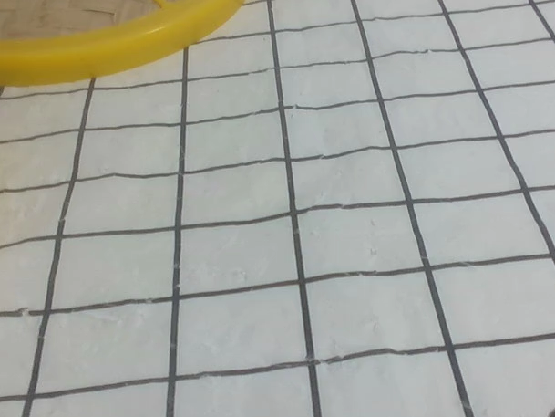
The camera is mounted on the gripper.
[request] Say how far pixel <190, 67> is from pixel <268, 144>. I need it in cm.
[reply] Just about 8.7 cm.
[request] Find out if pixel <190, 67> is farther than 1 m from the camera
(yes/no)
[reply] No
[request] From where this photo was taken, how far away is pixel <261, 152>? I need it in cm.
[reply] 38.0 cm, roughly.
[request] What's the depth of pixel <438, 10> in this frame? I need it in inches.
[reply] Close to 18.5 in.
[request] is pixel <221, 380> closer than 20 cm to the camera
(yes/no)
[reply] No
